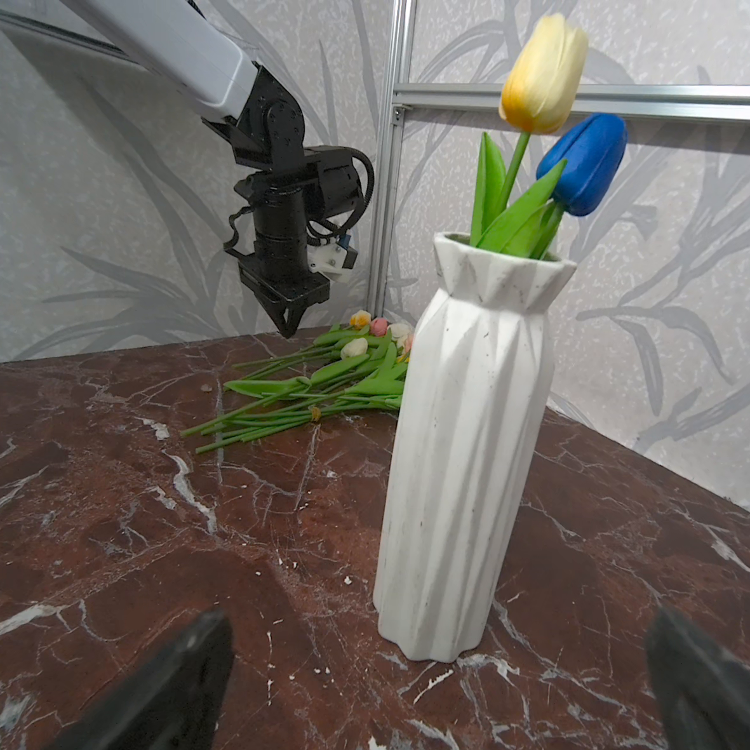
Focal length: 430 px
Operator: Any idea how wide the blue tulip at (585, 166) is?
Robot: 3.0 centimetres
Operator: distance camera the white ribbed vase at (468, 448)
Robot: 21.5 centimetres
